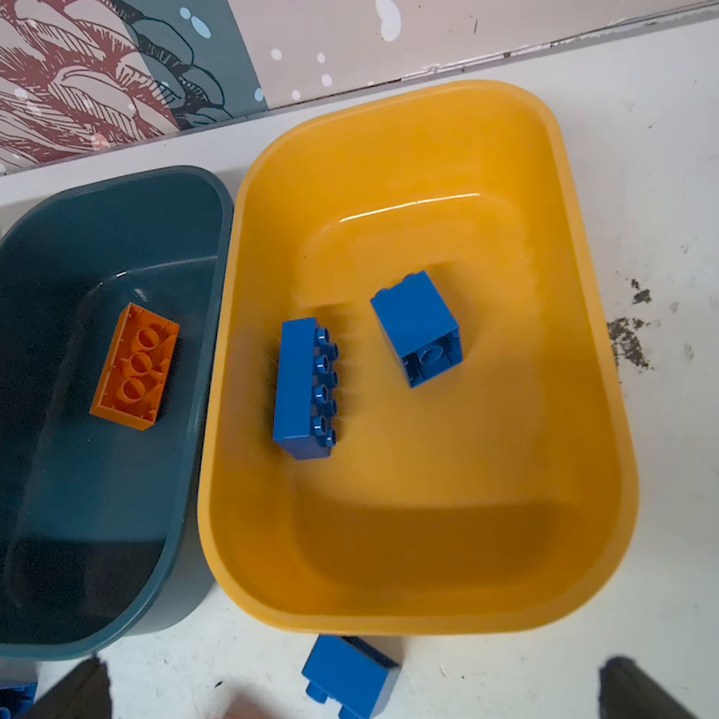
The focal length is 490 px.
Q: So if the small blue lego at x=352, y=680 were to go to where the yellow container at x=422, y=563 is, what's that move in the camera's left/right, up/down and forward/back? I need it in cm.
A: 3.2 right / 3.2 up / 3.6 forward
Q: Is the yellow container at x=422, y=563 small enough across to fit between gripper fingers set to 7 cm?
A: Nope.
